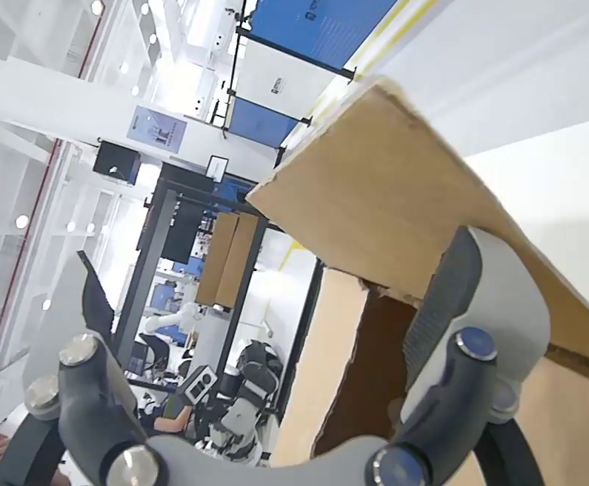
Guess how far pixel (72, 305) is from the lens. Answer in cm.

9.6

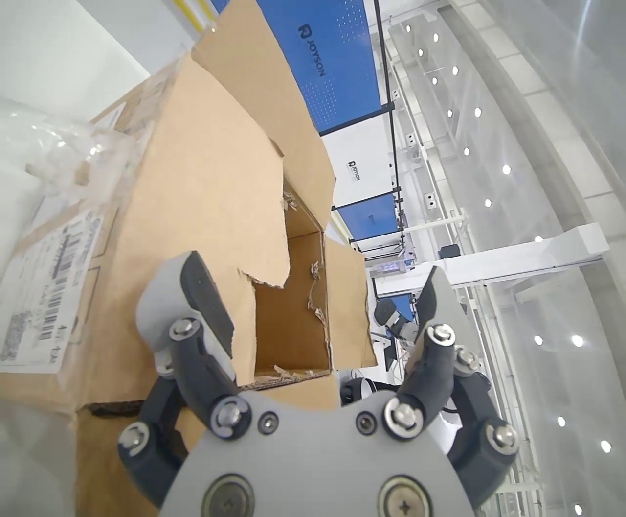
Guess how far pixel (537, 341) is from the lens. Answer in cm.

493.5

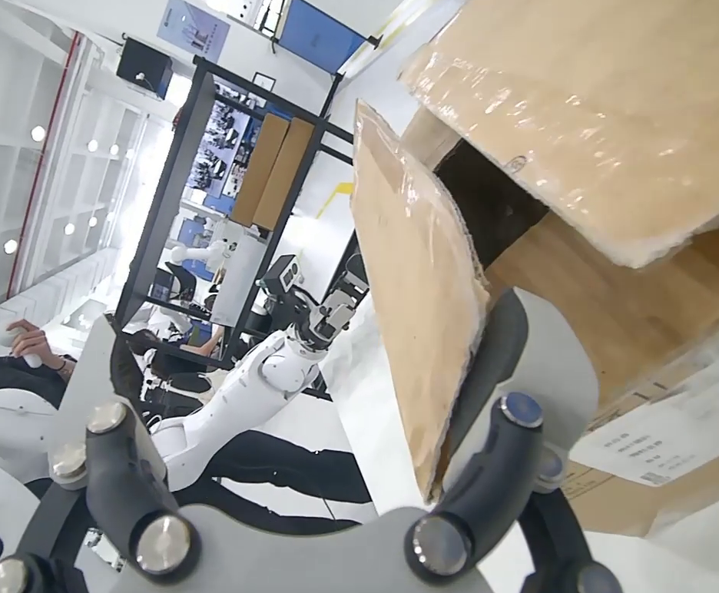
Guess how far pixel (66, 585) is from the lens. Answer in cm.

6.3

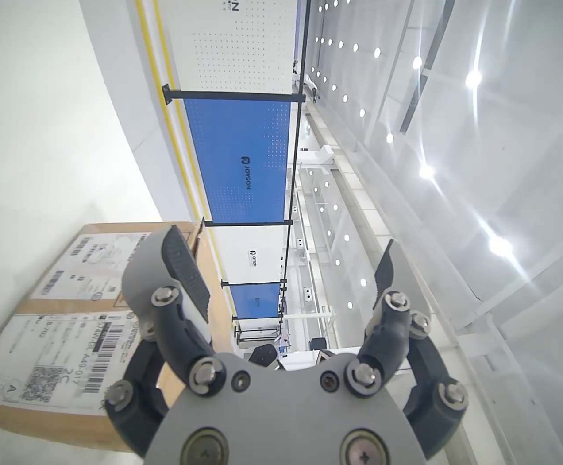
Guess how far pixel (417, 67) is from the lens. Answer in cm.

476.3

